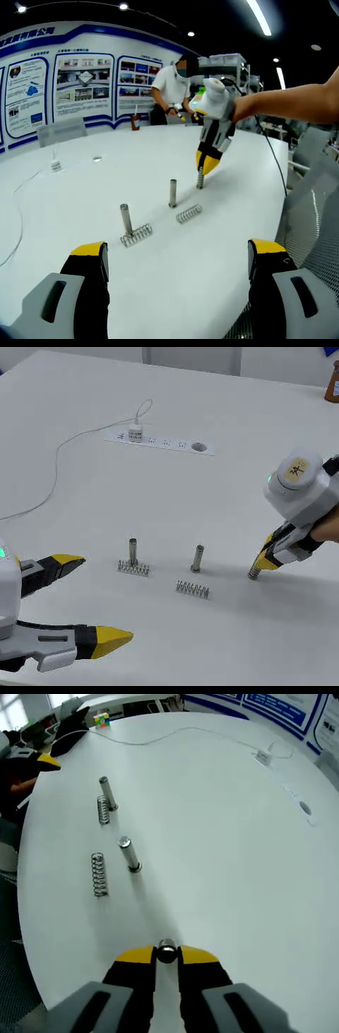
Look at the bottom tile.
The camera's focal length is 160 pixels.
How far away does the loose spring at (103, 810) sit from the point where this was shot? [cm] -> around 21.3 cm
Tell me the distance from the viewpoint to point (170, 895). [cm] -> around 17.6 cm
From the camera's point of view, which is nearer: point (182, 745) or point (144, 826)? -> point (144, 826)
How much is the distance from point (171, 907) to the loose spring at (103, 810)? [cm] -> around 16.6 cm
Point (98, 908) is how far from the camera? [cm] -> around 16.6 cm
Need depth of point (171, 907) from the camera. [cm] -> around 17.0 cm
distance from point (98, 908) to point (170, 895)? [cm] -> around 8.5 cm
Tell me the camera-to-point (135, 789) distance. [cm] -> around 24.2 cm
